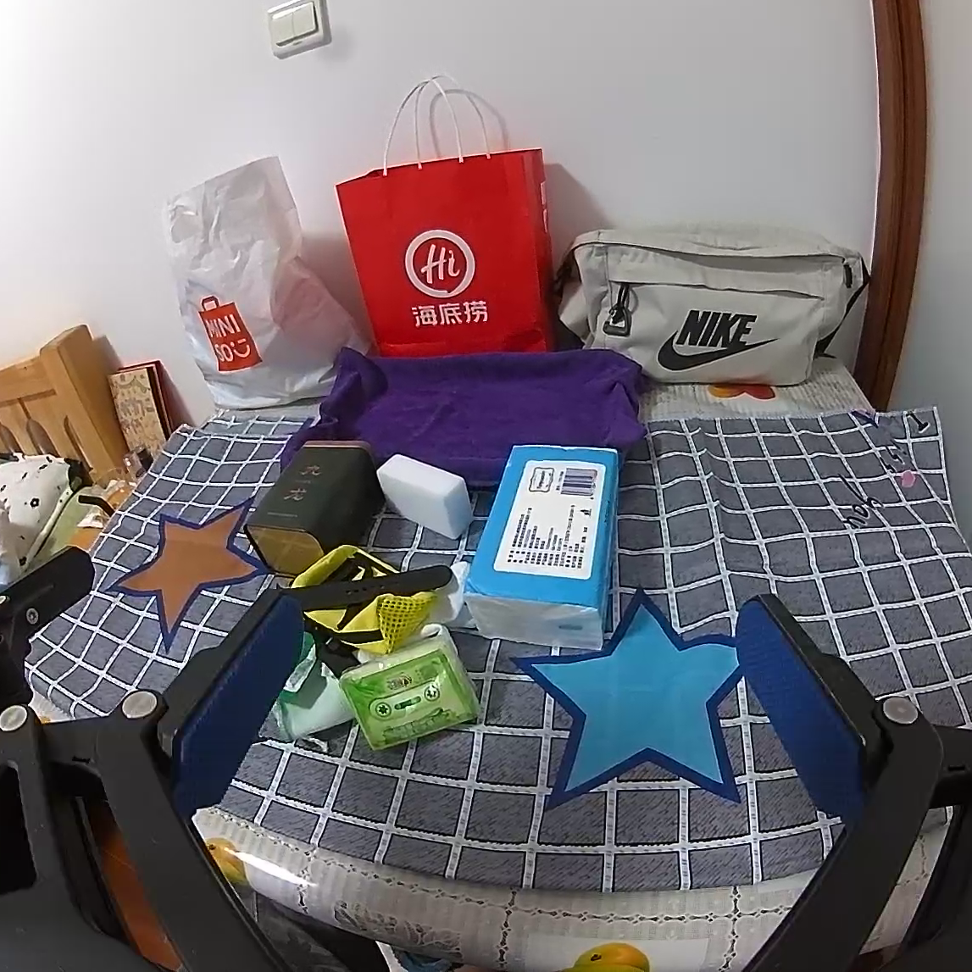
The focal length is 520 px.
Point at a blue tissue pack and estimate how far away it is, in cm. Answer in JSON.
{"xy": [540, 580], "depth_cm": 32.6}
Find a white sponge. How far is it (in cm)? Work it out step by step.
Position in the image: (426, 496)
Opposite edges: (377, 474), (471, 514)
Apparent size = sqrt((471 - 377)^2 + (514 - 474)^2) = 102 px
Physical size ≈ 9.0 cm
Distance from the camera = focal length * physical size / apparent size = 520 * 9.0 / 102 = 45.9 cm
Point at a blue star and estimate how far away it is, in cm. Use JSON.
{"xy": [643, 698], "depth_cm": 30.0}
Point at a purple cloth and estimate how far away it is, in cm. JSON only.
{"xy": [455, 415], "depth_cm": 59.3}
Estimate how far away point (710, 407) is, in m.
0.564
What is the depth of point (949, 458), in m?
0.494
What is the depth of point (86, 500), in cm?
52.7
